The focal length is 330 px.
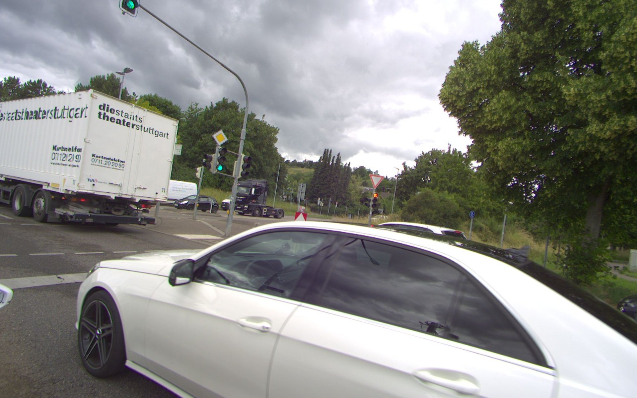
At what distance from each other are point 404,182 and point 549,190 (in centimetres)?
3434

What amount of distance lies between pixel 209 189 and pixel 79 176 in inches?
1714

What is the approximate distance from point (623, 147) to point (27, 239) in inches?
527

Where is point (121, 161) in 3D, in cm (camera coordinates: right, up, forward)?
(-537, 121, 886)

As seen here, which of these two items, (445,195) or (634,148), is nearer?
(634,148)

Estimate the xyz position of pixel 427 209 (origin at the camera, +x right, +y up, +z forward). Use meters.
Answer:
(8.70, -0.08, 26.44)

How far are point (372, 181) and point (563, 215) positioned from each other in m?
8.92

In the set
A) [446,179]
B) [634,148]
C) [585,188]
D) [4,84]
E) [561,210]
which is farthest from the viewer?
[4,84]

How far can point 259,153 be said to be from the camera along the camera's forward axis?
59.8m

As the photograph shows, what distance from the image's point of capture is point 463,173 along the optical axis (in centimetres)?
3401

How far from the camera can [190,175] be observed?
5326 cm

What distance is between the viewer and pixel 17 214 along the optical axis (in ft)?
35.9

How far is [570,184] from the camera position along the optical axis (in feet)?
34.3

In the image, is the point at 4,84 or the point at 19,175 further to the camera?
the point at 4,84

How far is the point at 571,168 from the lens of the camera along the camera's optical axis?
9.43 m

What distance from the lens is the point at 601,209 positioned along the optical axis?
33.3 ft

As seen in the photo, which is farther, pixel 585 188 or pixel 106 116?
pixel 585 188

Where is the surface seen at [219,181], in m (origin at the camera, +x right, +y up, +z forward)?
(-17.17, 4.36, 56.10)

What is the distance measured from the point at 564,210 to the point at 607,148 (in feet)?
14.1

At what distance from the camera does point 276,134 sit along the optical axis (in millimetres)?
62583

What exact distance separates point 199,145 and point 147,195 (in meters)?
48.8

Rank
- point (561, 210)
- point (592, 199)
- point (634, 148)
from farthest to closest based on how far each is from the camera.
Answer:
point (561, 210)
point (592, 199)
point (634, 148)

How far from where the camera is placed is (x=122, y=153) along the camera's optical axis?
8.92 m
